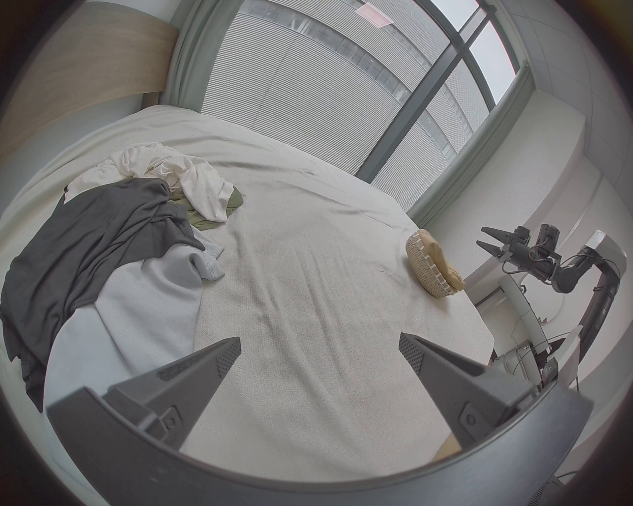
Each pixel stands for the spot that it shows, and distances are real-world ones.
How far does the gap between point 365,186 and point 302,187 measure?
79.3 cm

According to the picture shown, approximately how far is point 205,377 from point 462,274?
218.3 centimetres

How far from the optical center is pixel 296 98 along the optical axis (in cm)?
89.0

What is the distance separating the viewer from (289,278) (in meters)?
0.292

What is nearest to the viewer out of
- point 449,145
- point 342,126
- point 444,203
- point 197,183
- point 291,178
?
point 197,183

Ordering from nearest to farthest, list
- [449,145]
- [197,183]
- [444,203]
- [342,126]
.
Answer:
[197,183], [342,126], [449,145], [444,203]

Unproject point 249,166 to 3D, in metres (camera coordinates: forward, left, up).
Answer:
(0.478, 0.209, 0.273)

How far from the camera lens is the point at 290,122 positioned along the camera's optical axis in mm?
996

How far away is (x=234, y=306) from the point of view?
0.697ft

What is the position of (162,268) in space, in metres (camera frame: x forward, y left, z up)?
(0.166, 0.190, -0.019)

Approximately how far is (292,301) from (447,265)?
498 mm

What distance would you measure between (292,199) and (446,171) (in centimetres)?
178.5

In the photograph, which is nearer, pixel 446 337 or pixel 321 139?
pixel 446 337

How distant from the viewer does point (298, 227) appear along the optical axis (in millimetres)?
400

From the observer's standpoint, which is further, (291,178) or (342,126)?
(342,126)

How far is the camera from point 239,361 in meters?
0.168

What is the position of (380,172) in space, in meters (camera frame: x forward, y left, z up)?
(1.366, -0.570, 0.718)

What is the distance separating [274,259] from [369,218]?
0.517 meters

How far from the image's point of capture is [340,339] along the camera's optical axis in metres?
0.258

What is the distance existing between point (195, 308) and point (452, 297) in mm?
887

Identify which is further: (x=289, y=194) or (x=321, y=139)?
(x=321, y=139)

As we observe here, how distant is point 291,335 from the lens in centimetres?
22.4

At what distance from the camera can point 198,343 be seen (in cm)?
15.7
